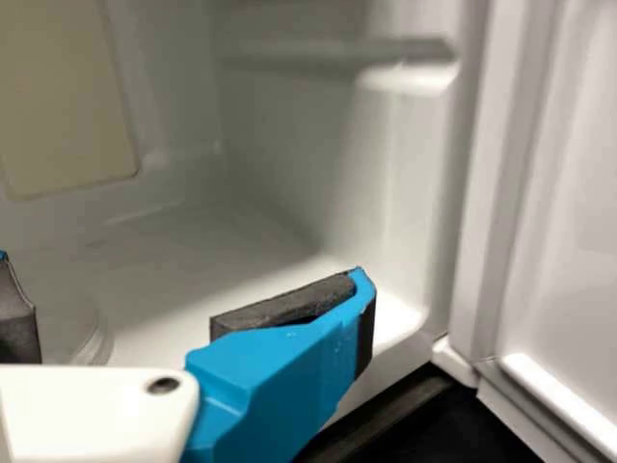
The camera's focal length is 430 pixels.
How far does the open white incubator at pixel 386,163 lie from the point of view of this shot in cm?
Approximately 23.2 cm

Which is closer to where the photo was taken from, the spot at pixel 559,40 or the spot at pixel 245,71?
The spot at pixel 559,40

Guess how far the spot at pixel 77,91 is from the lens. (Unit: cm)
Approximately 31.9 cm

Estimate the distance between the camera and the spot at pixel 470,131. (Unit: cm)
Approximately 19.6 cm

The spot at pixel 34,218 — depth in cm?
Approximately 33.0 cm

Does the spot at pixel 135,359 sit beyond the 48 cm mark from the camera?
No

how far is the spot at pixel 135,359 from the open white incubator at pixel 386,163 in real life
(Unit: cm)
Approximately 16.9 cm

